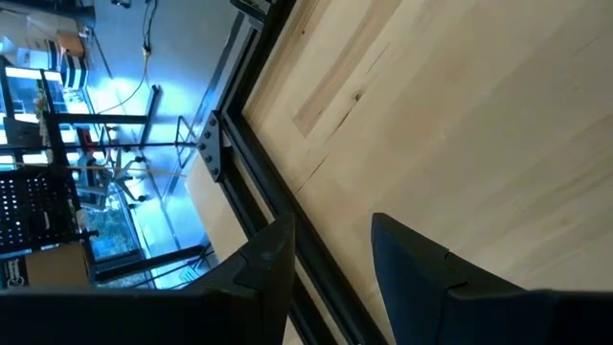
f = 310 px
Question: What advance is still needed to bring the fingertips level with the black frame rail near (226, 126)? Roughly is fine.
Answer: 25 cm in the pointing direction.

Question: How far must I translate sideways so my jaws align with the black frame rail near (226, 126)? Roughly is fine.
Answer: Best guess: 10 cm left.

